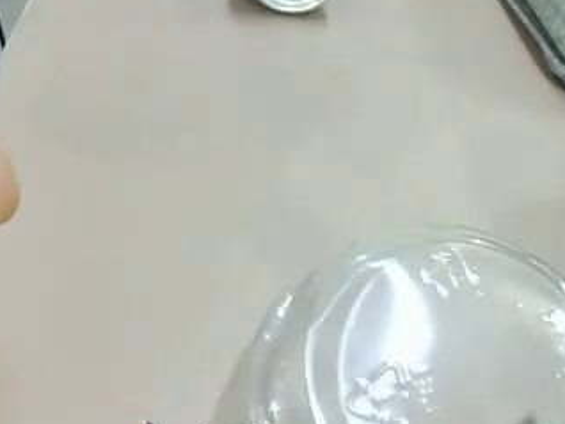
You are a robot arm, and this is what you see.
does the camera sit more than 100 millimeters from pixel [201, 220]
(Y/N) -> Y
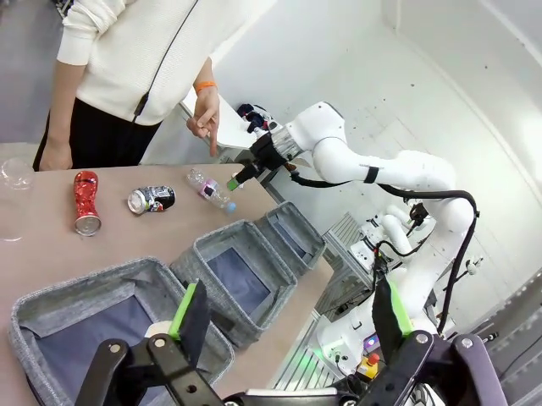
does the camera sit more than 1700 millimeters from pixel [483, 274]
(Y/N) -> Y
